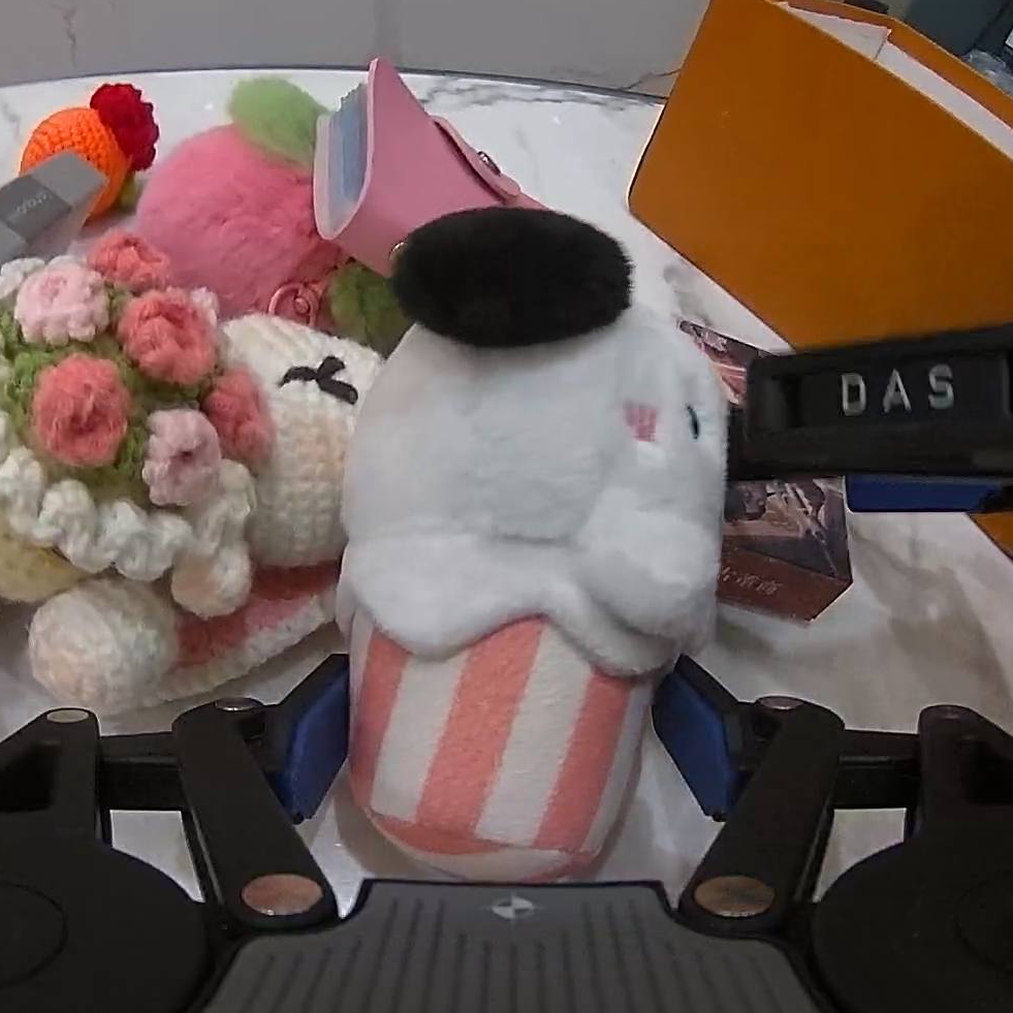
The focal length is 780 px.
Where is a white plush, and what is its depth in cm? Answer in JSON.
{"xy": [529, 520], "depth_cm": 10.5}
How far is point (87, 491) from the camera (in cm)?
10.3
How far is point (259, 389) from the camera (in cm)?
13.7
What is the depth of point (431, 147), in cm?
20.2
